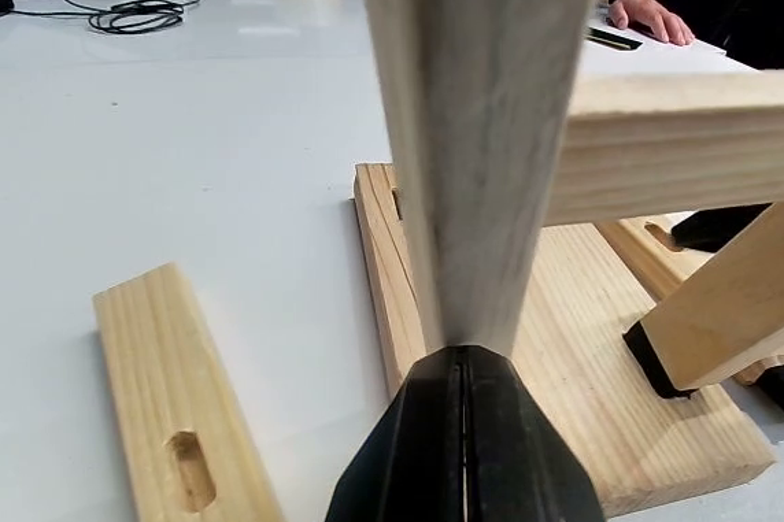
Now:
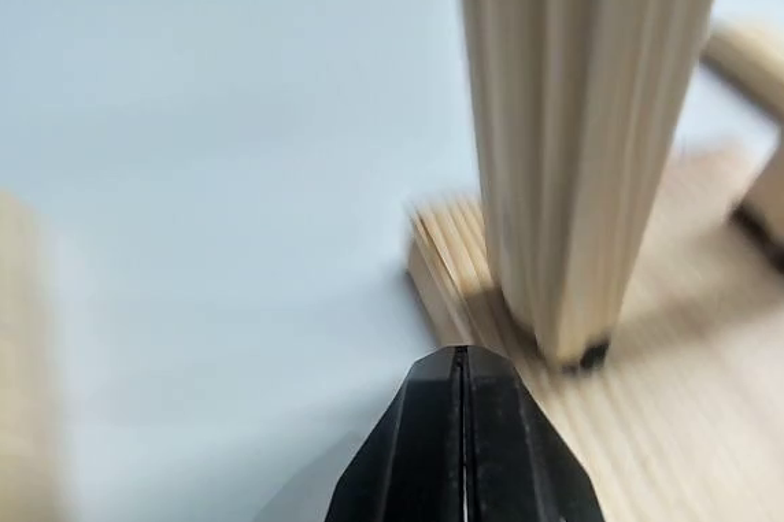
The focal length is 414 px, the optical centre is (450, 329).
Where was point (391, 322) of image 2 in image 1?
[332, 370]
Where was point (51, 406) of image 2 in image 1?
[85, 432]
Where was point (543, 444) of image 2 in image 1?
on the gripper
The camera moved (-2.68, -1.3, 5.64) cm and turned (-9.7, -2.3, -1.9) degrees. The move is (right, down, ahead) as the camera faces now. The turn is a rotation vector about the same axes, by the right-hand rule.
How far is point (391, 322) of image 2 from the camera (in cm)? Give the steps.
Same point in image 1: (332, 370)
Lens distortion: small
Without the rotation = (332, 370) rotated by (9.7, 2.3, 1.9) degrees = (350, 296)
Disparity in x = 350 − 391 = -41 px
Pixels from centre = 350 − 450 = -100 px
Depth = (focal length × move right − pixels from centre × move ahead) ÷ disparity = (414 × (-2.68) − (-100) × 5.64) ÷ (-41) = (-1109.52 − (-564)) ÷ (-41) = -545.52 ÷ (-41) = 13.3 cm
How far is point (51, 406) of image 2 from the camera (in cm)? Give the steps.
Same point in image 1: (85, 432)
Lens distortion: small
Without the rotation = (85, 432) rotated by (9.7, 2.3, 1.9) degrees = (120, 347)
Disparity in x = 120 − 51 = 69 px
Pixels from centre = 120 − 450 = -330 px
Depth = (focal length × move right − pixels from centre × move ahead) ÷ disparity = (414 × (-2.68) − (-330) × 5.64) ÷ 69 = (-1109.52 − (-1861.2)) ÷ 69 = 751.68 ÷ 69 = 10.9 cm
